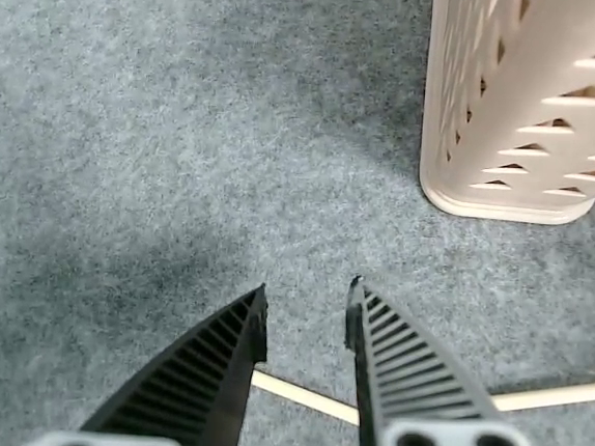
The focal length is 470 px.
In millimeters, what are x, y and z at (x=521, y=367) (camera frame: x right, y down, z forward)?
(86, 55, 181)

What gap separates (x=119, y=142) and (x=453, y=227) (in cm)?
15.7

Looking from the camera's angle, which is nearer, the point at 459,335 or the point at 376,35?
the point at 459,335

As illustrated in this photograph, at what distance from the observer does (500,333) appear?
0.18m

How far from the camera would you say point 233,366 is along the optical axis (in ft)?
0.34

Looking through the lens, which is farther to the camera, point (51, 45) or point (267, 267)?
point (51, 45)

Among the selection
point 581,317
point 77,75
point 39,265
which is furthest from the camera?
point 77,75

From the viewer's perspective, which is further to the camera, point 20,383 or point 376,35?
point 376,35

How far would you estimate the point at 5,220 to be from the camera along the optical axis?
8.59 inches

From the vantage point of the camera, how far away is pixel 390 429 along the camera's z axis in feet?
0.25

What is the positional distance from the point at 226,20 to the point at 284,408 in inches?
7.25

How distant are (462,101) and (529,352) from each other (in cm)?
10.1

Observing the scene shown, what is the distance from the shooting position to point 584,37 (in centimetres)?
9.4

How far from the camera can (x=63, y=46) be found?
0.788ft

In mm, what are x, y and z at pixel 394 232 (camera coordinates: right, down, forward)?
(41, 4, 199)

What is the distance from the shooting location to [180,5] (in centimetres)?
24.1

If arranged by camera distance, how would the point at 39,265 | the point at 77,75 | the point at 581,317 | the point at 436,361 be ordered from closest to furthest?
the point at 436,361 → the point at 581,317 → the point at 39,265 → the point at 77,75

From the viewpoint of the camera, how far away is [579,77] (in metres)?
0.10

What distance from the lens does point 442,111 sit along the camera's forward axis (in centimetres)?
18.4

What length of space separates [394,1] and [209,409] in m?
0.21

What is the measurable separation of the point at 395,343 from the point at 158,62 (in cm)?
19.1

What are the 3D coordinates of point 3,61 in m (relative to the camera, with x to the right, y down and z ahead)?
(-0.151, -0.083, 0.241)
